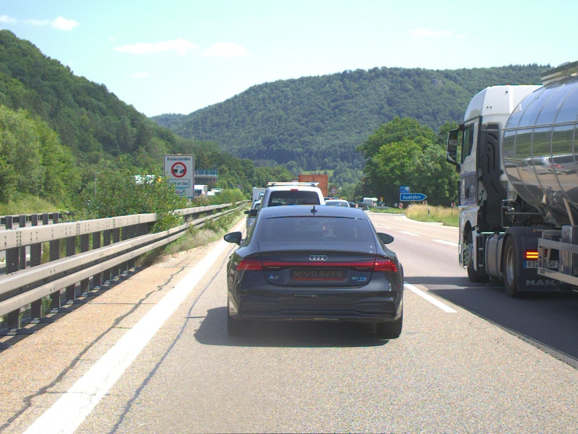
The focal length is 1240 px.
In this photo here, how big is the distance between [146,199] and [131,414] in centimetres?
1972

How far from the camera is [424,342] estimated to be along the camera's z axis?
13.0 m

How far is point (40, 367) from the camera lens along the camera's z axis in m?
10.7

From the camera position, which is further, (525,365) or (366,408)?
(525,365)

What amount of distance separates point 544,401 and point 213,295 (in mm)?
10295

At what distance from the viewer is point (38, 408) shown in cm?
876

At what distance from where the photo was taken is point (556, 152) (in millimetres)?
17542

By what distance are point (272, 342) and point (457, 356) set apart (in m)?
2.01

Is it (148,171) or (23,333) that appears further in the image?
(148,171)

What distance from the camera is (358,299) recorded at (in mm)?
11993

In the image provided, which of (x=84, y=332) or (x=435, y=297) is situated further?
(x=435, y=297)

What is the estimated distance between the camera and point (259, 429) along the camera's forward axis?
26.7 ft

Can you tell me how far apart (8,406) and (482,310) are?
9.27 meters

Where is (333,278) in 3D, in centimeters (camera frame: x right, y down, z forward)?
(43, 59, 1207)

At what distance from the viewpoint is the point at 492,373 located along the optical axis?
35.4 feet

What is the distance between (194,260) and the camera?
96.5ft

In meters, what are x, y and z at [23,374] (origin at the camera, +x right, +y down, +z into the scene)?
(-2.23, 1.31, 10.40)

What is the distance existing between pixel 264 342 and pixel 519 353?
2.60 m

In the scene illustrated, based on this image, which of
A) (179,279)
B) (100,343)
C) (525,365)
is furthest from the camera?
(179,279)

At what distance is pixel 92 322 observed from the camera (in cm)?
1470

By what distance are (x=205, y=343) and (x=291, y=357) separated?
138cm

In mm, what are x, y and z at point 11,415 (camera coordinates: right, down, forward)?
(-1887, 1343, 8426)

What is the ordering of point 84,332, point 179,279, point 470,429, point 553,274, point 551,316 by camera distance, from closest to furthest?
point 470,429 → point 84,332 → point 551,316 → point 553,274 → point 179,279
